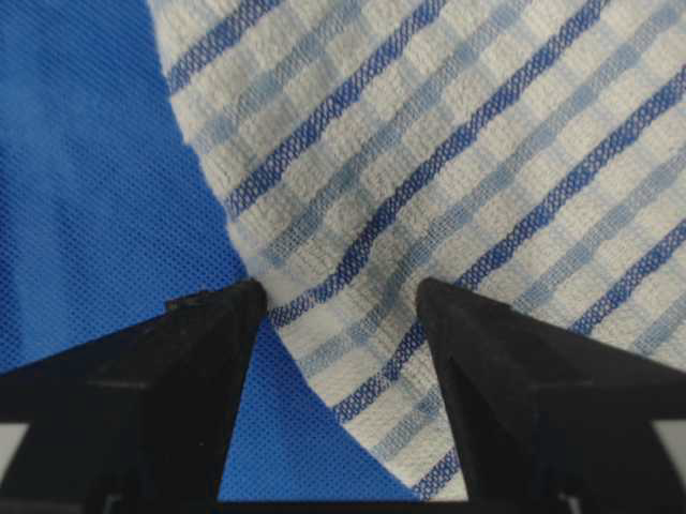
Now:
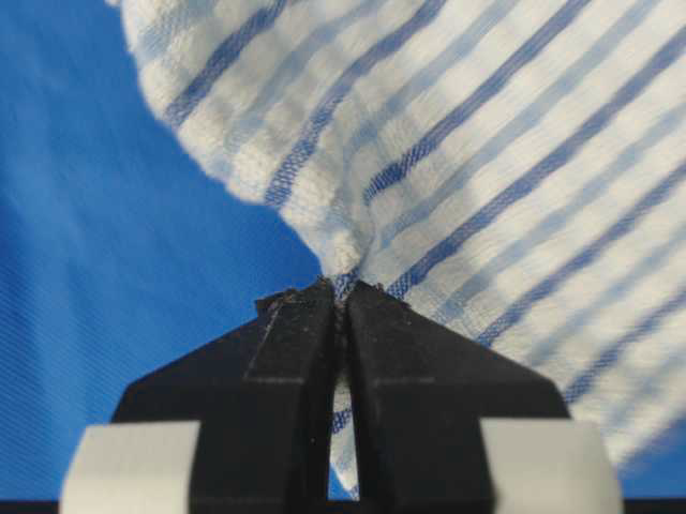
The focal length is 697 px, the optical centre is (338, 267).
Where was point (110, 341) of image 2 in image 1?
[100, 290]
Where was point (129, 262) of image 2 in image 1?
[124, 204]
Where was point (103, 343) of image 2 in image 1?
[92, 292]
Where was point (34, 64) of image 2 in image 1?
out of view
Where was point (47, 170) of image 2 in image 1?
[37, 96]
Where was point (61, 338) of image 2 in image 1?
[46, 285]
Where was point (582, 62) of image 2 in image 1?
out of view
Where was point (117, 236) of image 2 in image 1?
[112, 173]
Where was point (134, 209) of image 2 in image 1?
[132, 144]
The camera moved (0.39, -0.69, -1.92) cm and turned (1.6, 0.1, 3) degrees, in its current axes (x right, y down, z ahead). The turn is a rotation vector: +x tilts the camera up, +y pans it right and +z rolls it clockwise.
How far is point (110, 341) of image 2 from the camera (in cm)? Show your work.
Match in image 1: (100, 290)
Lens distortion: small
With the camera's turn undone = (100, 290) rotated by (-1.6, -0.1, -3) degrees = (100, 322)
Disparity in y = 322 - 341 = -19 px
Pixels from centre = 322 - 267 = 55 px
Depth = (focal length * move down - pixels from centre * move ahead) / disparity = (697 * (-0.69) - 55 * (-1.92)) / (-19) = (-480.93 - (-105.6)) / (-19) = -375.33 / (-19) = 19.8 cm
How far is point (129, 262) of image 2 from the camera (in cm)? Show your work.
Match in image 1: (124, 204)
Lens distortion: small
With the camera's turn undone = (124, 204) rotated by (-1.6, -0.1, -3) degrees = (121, 235)
Disparity in y = 235 - 262 = -27 px
Pixels from centre = 235 - 267 = -32 px
Depth = (focal length * move down - pixels from centre * move ahead) / disparity = (697 * (-0.69) - (-32) * (-1.92)) / (-27) = (-480.93 - 61.44) / (-27) = -542.37 / (-27) = 20.1 cm
